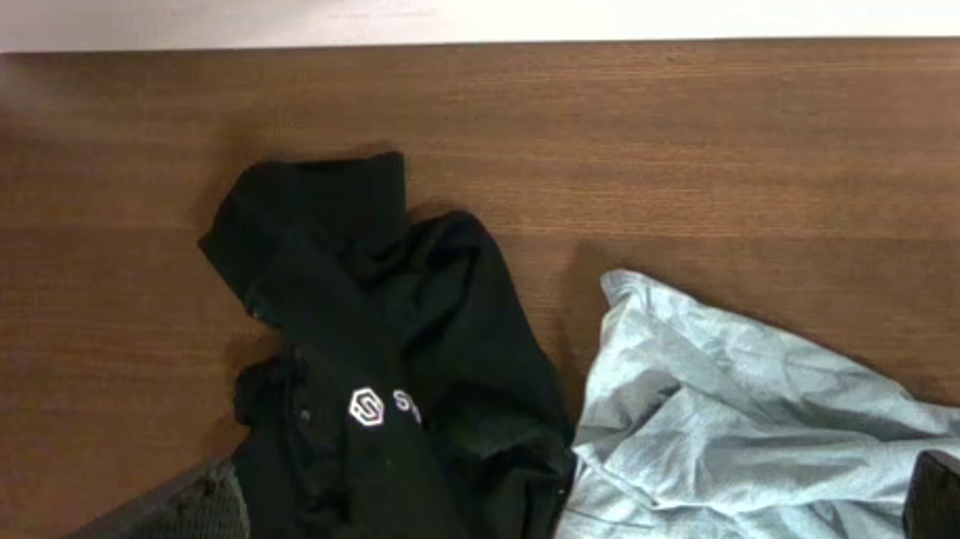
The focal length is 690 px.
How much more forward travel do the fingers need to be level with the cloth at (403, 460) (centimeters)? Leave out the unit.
21.9

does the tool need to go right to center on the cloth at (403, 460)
No.

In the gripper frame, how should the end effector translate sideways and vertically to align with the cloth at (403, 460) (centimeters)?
left 9.9, then down 20.1

